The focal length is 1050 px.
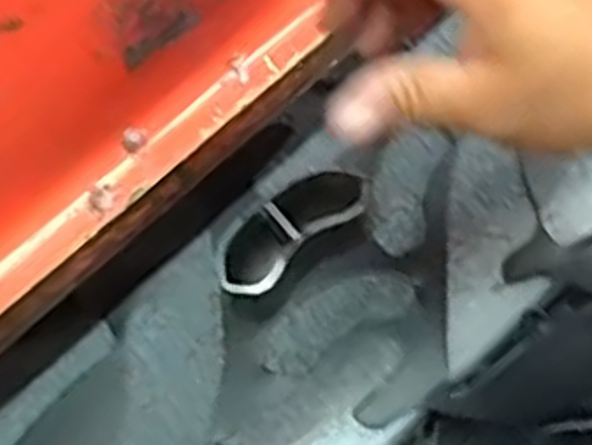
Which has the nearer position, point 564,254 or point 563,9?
point 563,9

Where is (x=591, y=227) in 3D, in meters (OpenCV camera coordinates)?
(0.138, 0.002, 0.483)

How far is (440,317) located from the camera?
474 mm

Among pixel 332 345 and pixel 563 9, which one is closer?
pixel 563 9

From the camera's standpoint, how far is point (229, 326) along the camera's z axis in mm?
479

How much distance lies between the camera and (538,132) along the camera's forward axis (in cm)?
35.1

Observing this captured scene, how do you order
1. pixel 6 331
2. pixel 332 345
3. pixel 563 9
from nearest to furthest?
pixel 563 9 < pixel 6 331 < pixel 332 345

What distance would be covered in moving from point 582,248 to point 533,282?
2.8cm

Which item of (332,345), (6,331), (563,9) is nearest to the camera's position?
(563,9)

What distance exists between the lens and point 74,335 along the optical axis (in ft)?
1.589

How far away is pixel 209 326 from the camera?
480 millimetres

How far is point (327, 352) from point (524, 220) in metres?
0.111

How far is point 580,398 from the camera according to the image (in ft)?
1.529

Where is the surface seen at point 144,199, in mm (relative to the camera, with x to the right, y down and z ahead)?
(-62, -9, 442)

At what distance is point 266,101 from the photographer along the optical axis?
0.459 metres

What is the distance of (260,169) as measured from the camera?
516 mm

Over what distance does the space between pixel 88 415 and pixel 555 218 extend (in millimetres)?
230

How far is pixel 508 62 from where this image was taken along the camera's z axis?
13.42 inches

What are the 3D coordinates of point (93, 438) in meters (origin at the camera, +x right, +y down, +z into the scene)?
(-0.087, 0.094, 0.462)

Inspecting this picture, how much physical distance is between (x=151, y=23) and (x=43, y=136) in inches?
2.40

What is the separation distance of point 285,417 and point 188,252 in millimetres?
94

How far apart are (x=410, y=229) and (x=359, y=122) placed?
0.143 m

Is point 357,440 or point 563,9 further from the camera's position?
point 357,440
